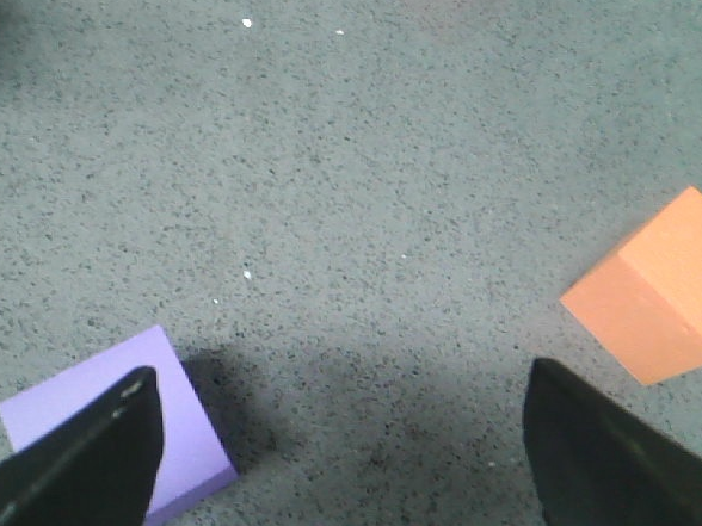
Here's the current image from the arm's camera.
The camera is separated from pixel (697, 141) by 0.378 m.
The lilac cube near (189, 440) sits 0.211 m from the camera.
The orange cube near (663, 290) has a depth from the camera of 0.259 m.
